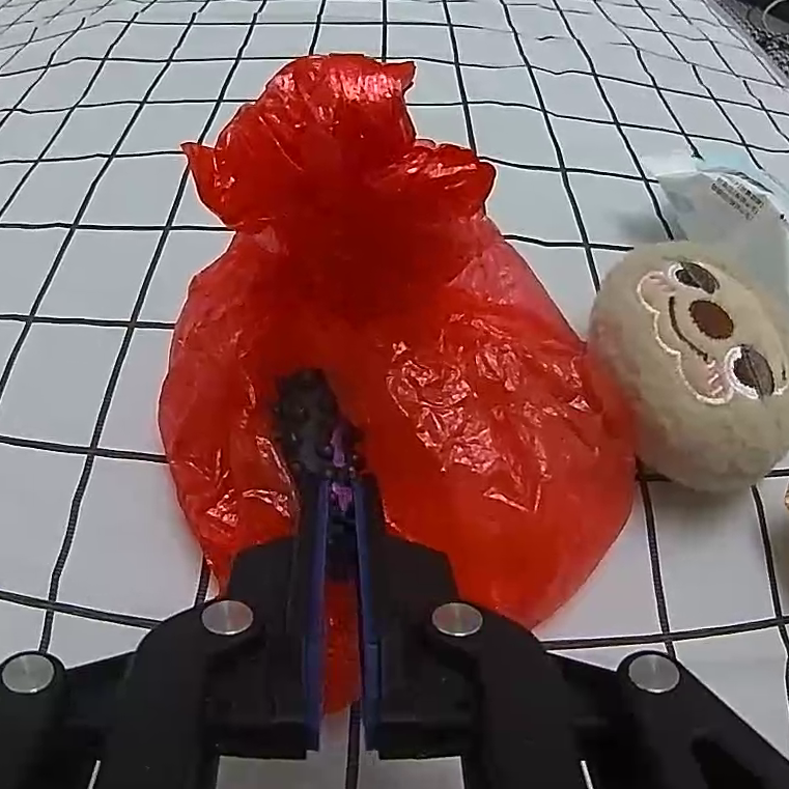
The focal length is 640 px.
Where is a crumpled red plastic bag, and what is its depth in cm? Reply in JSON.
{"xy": [377, 314], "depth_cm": 12.5}
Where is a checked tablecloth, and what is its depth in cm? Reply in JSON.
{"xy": [27, 76], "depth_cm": 31.9}
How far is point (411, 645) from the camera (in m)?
0.075
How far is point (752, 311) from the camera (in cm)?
14.6
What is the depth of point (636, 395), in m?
0.144
